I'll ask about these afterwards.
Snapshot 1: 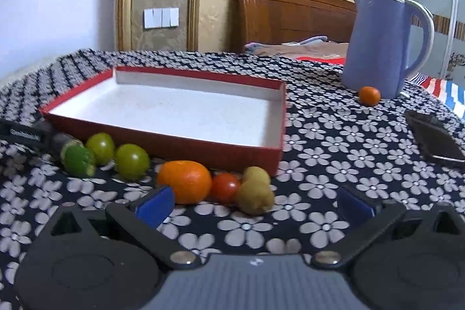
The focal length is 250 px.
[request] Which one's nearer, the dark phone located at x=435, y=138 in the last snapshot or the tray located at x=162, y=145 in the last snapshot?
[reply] The tray
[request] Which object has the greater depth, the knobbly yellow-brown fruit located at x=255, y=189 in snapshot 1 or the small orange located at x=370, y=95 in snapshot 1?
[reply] The small orange
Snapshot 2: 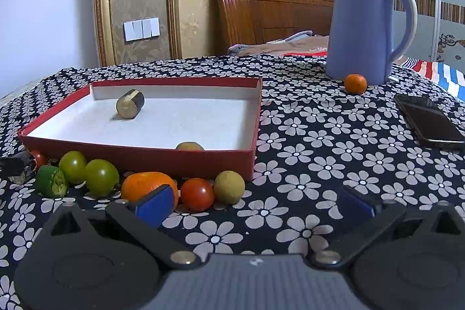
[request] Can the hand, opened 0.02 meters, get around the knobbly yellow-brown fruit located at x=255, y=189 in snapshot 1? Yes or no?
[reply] No
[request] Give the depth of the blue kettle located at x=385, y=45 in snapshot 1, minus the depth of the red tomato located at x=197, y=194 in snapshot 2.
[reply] 0.283 meters
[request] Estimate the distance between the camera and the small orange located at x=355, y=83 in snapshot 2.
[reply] 0.415 meters
